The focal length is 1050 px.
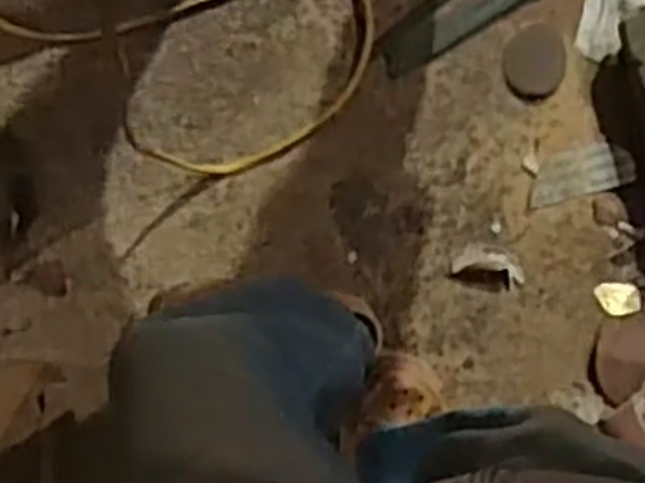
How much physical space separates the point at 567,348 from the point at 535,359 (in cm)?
4.2

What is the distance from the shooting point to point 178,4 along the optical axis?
131.1cm

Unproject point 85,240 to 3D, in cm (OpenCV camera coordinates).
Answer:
(-27.7, 0.1, 126.7)

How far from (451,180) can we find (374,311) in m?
0.194

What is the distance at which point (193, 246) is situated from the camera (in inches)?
50.08

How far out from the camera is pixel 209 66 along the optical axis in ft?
4.256

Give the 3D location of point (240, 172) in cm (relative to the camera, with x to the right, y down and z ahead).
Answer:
(-9.6, -8.1, 128.5)

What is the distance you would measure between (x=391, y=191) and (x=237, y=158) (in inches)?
7.45

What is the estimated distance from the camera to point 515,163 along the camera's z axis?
1.310 meters

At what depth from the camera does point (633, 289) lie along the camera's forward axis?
131.0cm

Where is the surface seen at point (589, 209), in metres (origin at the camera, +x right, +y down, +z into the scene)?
(0.336, -0.040, 1.311)

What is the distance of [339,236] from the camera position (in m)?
1.279

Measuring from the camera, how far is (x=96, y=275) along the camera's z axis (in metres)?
1.265

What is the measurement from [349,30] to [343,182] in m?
0.185

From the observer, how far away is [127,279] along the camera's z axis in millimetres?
1263

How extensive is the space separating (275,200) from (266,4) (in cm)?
23.9

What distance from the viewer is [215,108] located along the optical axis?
1.294m

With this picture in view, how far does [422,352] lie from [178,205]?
342 mm
